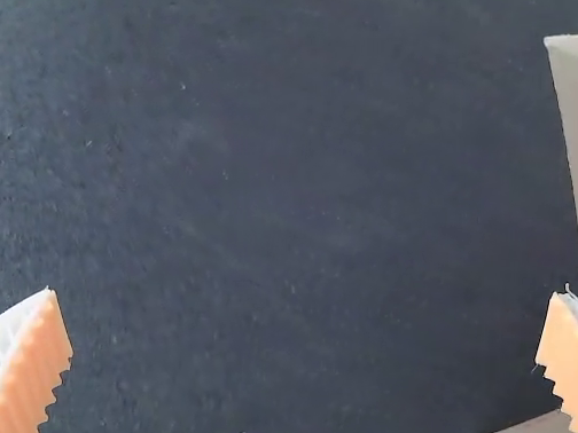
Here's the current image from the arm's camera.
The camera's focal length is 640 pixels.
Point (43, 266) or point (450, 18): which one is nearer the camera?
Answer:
point (43, 266)
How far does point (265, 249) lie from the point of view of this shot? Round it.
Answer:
27 cm
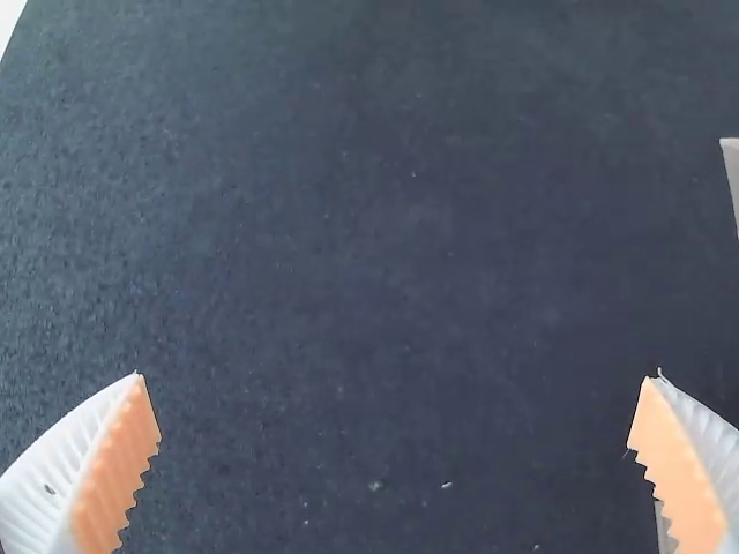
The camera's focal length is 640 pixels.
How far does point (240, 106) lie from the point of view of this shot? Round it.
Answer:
36 cm
